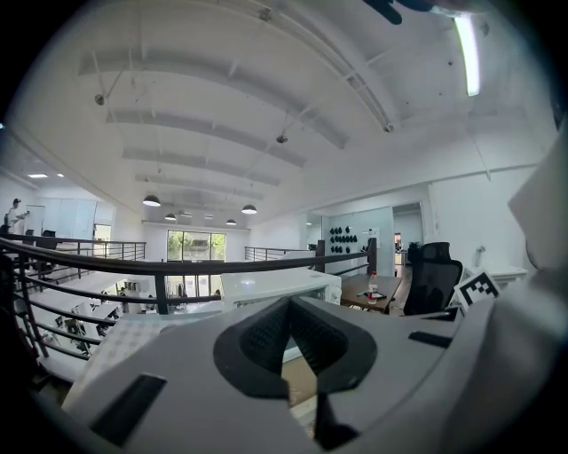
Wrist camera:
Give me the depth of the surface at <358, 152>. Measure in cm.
254.3 cm

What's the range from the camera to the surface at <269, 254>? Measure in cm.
533.1 cm

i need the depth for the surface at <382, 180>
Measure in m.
2.126 m

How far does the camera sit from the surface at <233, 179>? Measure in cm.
452.8 cm

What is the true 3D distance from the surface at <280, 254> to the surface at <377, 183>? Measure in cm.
383.0 cm

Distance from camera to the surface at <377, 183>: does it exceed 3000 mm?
No

